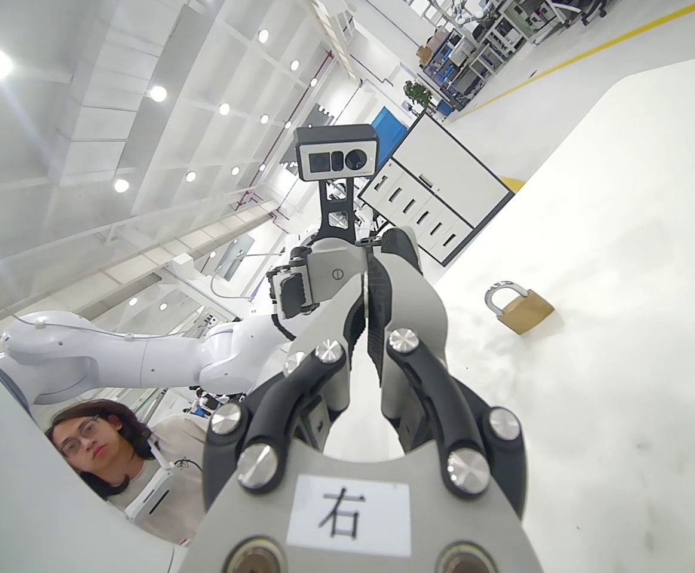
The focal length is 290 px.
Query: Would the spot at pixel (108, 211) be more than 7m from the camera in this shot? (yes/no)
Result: No
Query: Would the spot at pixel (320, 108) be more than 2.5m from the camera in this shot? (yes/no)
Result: Yes
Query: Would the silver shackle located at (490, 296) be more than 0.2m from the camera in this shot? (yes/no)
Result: Yes
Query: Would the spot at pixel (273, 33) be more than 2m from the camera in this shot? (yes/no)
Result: Yes
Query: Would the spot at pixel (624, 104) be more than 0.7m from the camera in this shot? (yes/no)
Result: No
